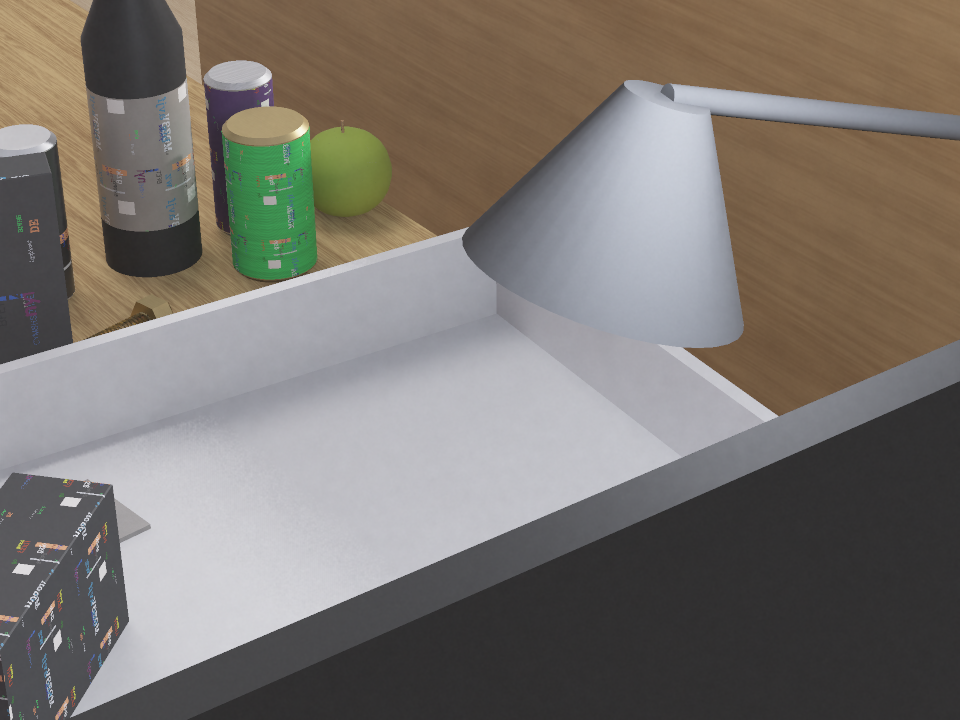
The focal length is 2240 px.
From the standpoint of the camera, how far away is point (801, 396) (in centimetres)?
203.5

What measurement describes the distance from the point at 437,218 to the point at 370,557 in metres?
1.10

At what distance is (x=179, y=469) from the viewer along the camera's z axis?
150.0 centimetres

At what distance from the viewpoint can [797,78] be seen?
6.244ft

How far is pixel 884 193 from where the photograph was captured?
1.86 m

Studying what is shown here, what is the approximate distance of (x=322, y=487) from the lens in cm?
147.8

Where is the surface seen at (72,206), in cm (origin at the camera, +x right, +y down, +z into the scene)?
(-33.6, -12.7, 185.2)

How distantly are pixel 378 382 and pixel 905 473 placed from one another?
856 millimetres

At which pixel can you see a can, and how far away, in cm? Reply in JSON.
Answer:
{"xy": [270, 193], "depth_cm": 168.8}

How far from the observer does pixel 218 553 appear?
1.42 meters

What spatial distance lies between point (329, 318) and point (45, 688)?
1.431ft

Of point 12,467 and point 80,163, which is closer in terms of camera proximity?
point 12,467

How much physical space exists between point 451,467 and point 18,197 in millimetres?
336

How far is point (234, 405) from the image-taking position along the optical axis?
5.149 feet

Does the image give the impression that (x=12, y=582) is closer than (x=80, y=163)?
Yes

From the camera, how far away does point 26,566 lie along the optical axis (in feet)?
4.05

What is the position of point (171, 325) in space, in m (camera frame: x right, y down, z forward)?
(-0.210, -0.023, 1.526)

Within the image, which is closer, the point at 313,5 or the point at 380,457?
the point at 380,457
